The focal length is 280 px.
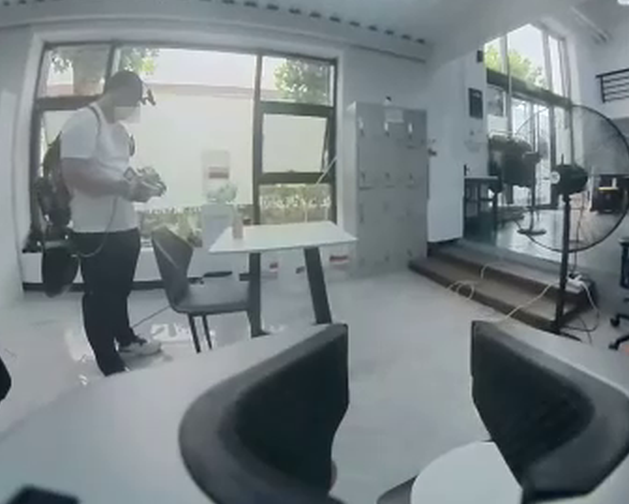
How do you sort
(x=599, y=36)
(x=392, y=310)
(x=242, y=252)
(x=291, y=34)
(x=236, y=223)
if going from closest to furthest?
(x=242, y=252) → (x=236, y=223) → (x=392, y=310) → (x=291, y=34) → (x=599, y=36)

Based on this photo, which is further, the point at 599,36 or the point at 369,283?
the point at 599,36

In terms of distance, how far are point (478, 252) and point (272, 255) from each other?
2.309 metres

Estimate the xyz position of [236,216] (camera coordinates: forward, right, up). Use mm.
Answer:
(1779, -469, 202)

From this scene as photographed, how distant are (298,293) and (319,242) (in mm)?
1566

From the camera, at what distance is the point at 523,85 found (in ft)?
13.267

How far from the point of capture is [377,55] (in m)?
3.110

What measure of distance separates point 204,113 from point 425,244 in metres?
3.074

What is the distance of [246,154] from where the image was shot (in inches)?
132.89

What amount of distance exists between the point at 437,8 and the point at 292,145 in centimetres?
238.7

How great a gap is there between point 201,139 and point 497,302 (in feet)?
11.399

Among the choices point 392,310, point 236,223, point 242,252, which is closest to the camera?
point 242,252

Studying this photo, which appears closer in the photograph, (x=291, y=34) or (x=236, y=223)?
(x=236, y=223)

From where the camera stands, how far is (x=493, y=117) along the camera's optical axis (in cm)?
405.9

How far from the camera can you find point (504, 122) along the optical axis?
4.152 metres

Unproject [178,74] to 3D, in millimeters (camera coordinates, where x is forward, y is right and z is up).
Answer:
(2945, -1700, 1899)

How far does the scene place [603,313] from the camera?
150.8cm

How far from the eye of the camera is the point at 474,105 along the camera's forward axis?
11.855 ft

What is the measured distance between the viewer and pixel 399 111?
2.875m

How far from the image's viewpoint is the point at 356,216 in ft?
10.062

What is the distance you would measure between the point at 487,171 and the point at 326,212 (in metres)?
2.795

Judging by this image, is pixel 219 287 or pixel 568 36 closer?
pixel 219 287

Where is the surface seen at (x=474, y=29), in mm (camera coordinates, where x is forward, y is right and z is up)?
(2254, 1700, 2568)
